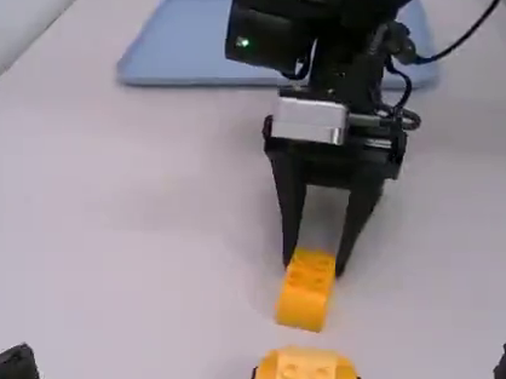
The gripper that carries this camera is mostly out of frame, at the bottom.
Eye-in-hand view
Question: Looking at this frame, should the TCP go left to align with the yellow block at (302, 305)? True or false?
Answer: false

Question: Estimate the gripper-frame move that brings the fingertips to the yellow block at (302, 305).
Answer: right by 2.1 cm / down by 12.6 cm / forward by 17.6 cm

